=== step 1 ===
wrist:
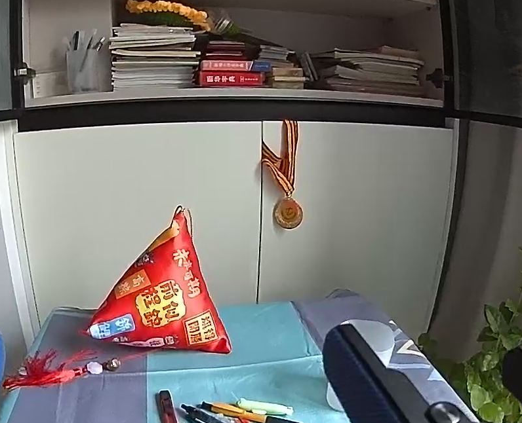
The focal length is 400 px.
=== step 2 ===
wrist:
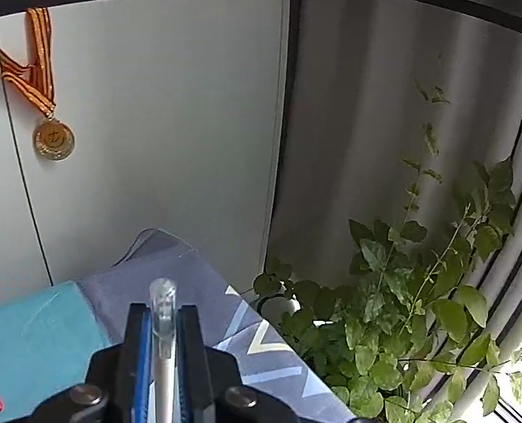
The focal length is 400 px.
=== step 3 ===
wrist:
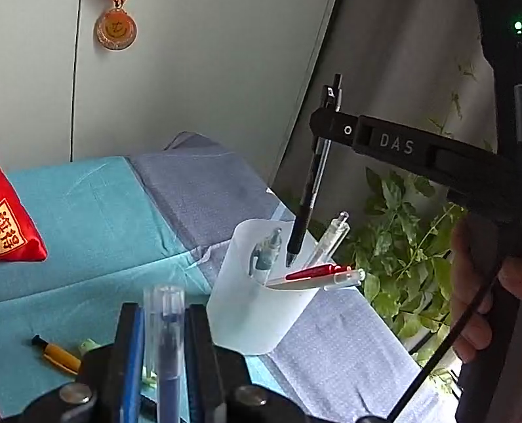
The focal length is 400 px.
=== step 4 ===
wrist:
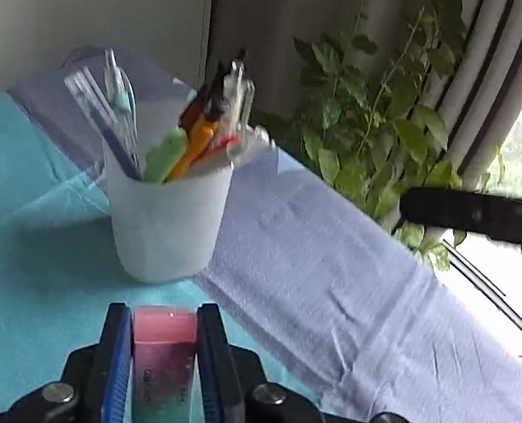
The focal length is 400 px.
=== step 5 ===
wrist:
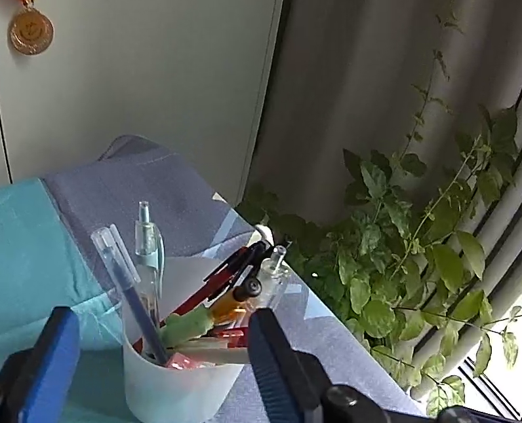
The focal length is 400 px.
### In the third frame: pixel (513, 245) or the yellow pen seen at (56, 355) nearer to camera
pixel (513, 245)

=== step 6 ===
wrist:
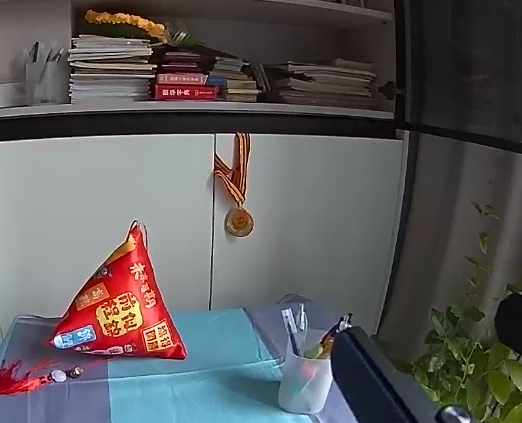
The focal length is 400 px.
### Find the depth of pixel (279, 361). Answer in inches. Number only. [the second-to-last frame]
3.8

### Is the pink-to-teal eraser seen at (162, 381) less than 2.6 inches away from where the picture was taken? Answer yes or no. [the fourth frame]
No

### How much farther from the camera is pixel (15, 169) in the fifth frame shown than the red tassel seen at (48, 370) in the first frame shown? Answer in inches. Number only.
3.5

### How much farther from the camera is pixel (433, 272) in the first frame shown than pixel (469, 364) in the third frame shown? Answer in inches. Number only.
34.2

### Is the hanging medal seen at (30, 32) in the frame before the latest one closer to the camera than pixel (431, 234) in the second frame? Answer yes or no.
Yes

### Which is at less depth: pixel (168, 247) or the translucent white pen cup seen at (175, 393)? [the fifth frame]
translucent white pen cup seen at (175, 393)

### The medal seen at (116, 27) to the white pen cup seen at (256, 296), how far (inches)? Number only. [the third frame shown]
18.5

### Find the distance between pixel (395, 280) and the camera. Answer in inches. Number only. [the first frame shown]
39.7

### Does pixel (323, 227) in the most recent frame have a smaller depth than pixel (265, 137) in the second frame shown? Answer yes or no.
No

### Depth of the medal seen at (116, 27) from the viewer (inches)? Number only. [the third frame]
20.9

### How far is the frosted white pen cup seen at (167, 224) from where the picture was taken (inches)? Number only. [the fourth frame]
8.1

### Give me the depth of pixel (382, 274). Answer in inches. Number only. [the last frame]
44.1

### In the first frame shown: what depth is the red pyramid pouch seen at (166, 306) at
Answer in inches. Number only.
19.7

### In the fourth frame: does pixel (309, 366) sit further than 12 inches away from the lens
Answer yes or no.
No

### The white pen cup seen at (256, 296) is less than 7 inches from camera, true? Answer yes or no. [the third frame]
No

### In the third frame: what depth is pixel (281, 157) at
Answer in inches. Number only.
40.3

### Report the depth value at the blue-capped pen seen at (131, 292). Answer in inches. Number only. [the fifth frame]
7.3

